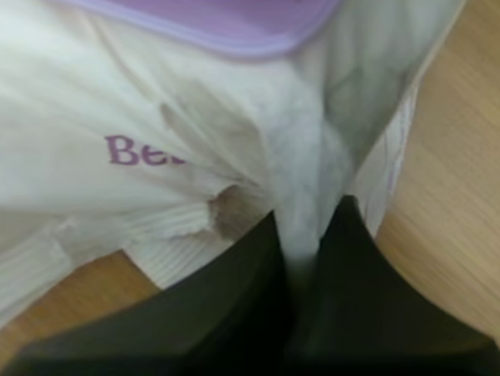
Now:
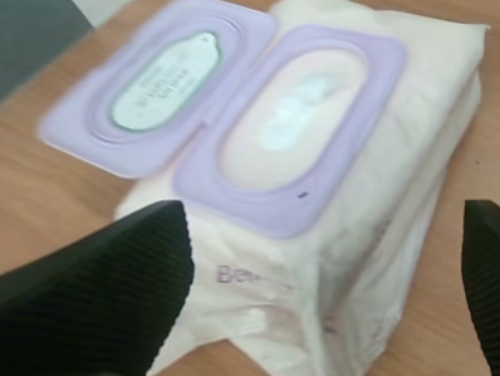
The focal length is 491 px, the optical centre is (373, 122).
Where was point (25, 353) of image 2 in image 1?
on the gripper
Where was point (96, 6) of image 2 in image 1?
out of view
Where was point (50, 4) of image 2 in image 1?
out of view
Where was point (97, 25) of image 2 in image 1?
out of view
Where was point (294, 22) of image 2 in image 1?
out of view
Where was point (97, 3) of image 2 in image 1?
out of view
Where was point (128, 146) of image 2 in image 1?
out of view
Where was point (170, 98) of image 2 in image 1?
out of view
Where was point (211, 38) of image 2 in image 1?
out of view
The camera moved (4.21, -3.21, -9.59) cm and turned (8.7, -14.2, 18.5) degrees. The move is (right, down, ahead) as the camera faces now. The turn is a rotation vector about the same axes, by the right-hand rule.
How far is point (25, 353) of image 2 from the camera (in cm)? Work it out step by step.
Match in image 1: it moves with the camera, so can't triangulate
Estimated depth ≈ 6.4 cm
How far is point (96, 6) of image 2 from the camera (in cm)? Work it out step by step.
Match in image 1: out of view, so can't triangulate
Estimated depth ≈ 36.2 cm
